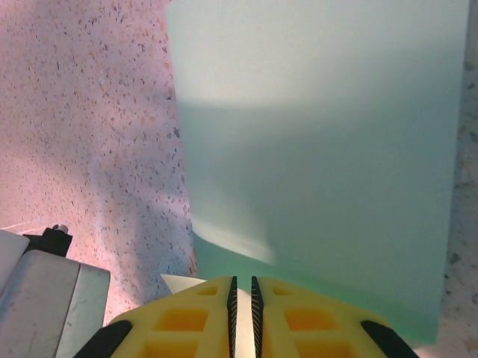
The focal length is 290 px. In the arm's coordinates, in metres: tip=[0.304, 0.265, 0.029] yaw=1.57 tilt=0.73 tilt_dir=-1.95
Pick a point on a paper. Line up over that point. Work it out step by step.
Paper: pixel (314, 134)
Where the gripper would land: (281, 264)
Gap right in the picture ~ 0.012 m
Gap up in the picture ~ 0.048 m
Picture right, in the arm's axes = (cos(yaw), sin(yaw)) = (cos(1.57), sin(1.57)) = (0.001, 1.000)
Picture up, in the arm's axes = (-sin(yaw), cos(yaw)) = (-1.000, 0.001)
Move = gap right * picture right + gap up * picture up = 0.012 * (0.001, 1.000) + 0.048 * (-1.000, 0.001) = (-0.048, 0.012) m
Target = tip + move = (0.304, 0.265) + (-0.048, 0.012) = (0.256, 0.277) m
Length of the move = sqrt((-0.048)**2 + 0.012**2) = 0.049 m
Lined up to begin with (within 0.02 m)? 0.049 >= 0.02, so no
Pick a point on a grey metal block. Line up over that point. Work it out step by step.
Grey metal block: pixel (45, 287)
Where the gripper would land: (281, 264)
Gap right in the picture ~ -0.029 m
Gap up in the picture ~ 0.011 m, ignoring height (the point only appears below the landing spot because of the viewpoint)
Picture right, in the arm's axes = (cos(yaw), sin(yaw)) = (cos(1.57), sin(1.57)) = (0.001, 1.000)
Picture up, in the arm's axes = (-sin(yaw), cos(yaw)) = (-1.000, 0.001)
Move = gap right * picture right + gap up * picture up = -0.029 * (0.001, 1.000) + 0.011 * (-1.000, 0.001) = (-0.011, -0.029) m
Target = tip + move = (0.304, 0.265) + (-0.011, -0.029) = (0.293, 0.236) m
Length of the move = sqrt((-0.011)**2 + (-0.029)**2) = 0.031 m
Lined up to begin with (within 0.02 m)? 0.031 >= 0.02, so no
